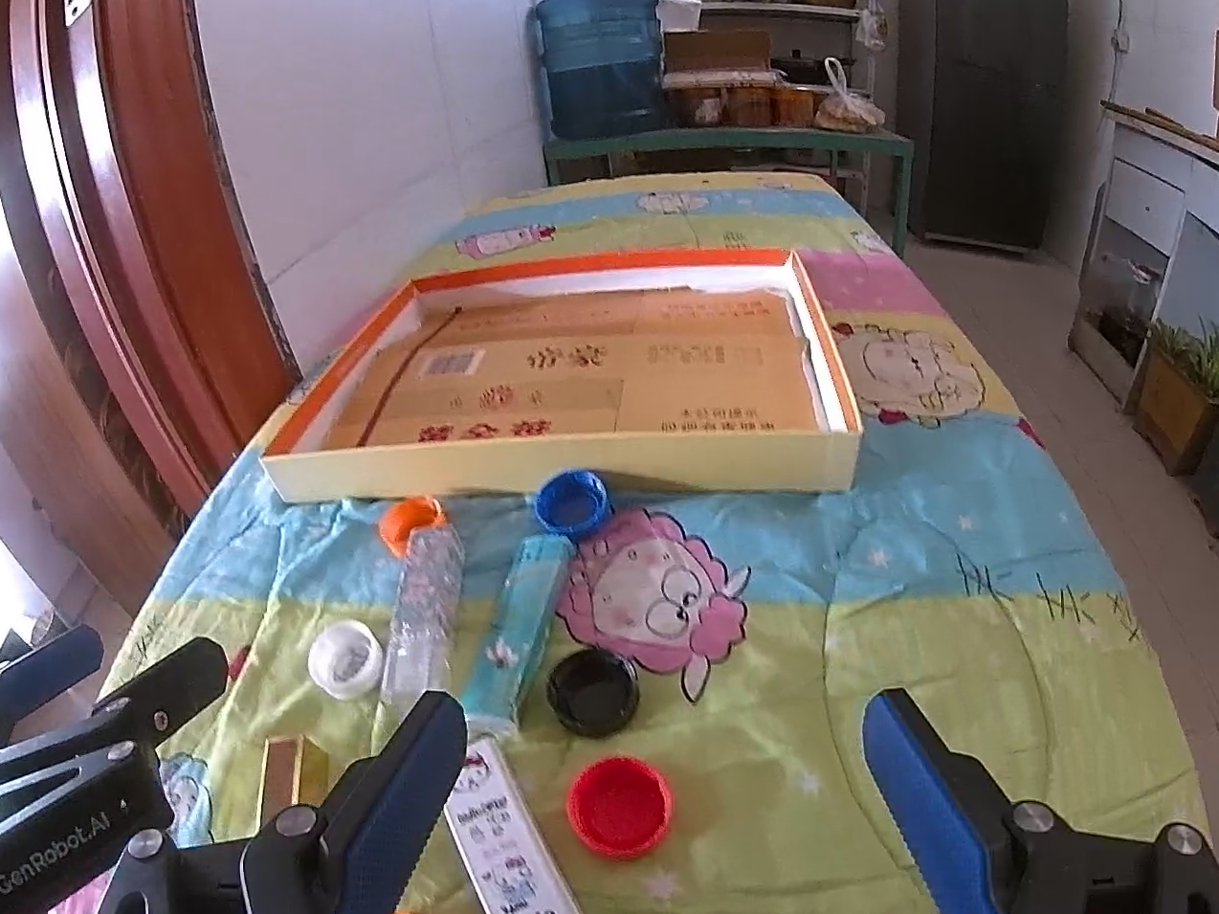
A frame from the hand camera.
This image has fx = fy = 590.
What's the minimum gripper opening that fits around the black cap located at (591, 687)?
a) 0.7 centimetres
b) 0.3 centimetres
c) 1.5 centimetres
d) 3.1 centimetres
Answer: d) 3.1 centimetres
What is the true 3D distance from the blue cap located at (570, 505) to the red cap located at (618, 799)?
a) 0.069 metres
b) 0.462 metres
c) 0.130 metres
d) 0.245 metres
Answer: c) 0.130 metres
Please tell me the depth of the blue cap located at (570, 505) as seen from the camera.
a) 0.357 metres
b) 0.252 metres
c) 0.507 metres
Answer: b) 0.252 metres
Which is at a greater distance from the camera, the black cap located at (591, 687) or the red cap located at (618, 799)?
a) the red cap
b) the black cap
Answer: b) the black cap
